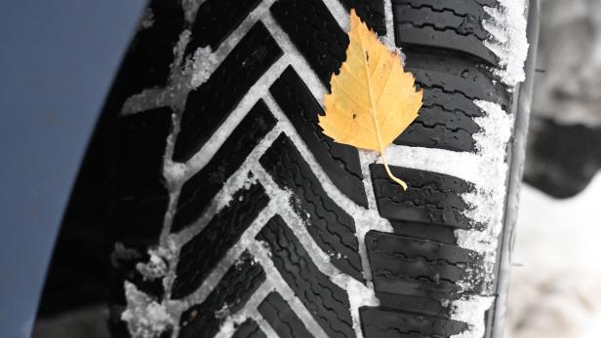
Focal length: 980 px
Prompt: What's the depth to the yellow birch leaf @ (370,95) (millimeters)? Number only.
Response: 380

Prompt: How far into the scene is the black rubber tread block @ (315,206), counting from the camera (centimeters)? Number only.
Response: 38.2

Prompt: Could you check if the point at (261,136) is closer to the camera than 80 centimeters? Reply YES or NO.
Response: YES

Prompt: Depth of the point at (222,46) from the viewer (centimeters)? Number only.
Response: 38.0

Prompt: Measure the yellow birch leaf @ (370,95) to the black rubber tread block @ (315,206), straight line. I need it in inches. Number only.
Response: 1.9

